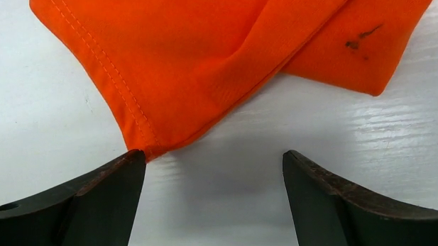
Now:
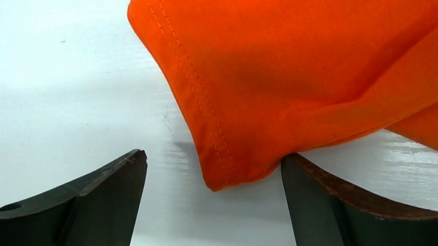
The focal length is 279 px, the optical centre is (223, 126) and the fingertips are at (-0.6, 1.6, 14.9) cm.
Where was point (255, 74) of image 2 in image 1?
[156, 42]
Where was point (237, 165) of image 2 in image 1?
[158, 135]
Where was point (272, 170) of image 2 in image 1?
[198, 136]
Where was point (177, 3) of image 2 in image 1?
out of view
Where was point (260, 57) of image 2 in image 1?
[155, 24]
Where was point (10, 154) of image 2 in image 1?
out of view
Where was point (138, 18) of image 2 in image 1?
[39, 5]
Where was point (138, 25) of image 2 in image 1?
[40, 12]
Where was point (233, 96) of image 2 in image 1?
[142, 69]
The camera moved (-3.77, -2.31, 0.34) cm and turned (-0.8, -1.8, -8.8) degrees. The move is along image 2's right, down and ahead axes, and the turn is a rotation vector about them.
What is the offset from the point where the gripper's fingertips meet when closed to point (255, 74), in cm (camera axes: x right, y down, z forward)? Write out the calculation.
Same point in image 1: (156, 42)
Lens distortion: small
Without the rotation = (156, 42) rotated by (0.8, 1.8, 8.8) degrees = (179, 30)
Disparity in x = 179 - 255 = -76 px
Pixels from centre = 179 - 223 = -44 px
Depth = (focal length · move right - pixels from centre · move ahead) / disparity = (279 · (-3.77) - (-44) · 0.34) / (-76) = (-1051.83 - (-14.96)) / (-76) = -1036.87 / (-76) = 13.6 cm
Right of the camera = (x - centre x) · depth / focal length = (255 - 223) · 13.6 / 279 = 1.6 cm
Down from the camera = (y - centre y) · depth / focal length = (74 - 126) · 13.6 / 279 = -2.5 cm
From the fingertips = (right, down, depth) - fingertips = (1.6, -2.5, 13.6) - (-0.6, 1.6, 14.9) = (2.2, -4.1, -1.3) cm
Would the fingertips close on that exact spot? no
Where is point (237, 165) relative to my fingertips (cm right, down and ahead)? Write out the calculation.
Same point in image 1: (158, 135)
Lens distortion: small
Without the rotation = (158, 135) rotated by (0.8, 1.8, 8.8) degrees = (167, 122)
Disparity in x = 167 - 237 = -70 px
Pixels from centre = 167 - 223 = -56 px
Depth = (focal length · move right - pixels from centre · move ahead) / disparity = (279 · (-3.77) - (-56) · 0.34) / (-70) = (-1051.83 - (-19.04)) / (-70) = -1032.79 / (-70) = 14.8 cm
Right of the camera = (x - centre x) · depth / focal length = (237 - 223) · 14.8 / 279 = 0.7 cm
Down from the camera = (y - centre y) · depth / focal length = (165 - 126) · 14.8 / 279 = 2.1 cm
From the fingertips = (right, down, depth) - fingertips = (0.7, 2.1, 14.8) - (-0.6, 1.6, 14.9) = (1.3, 0.5, -0.1) cm
Would the fingertips close on that exact spot? yes
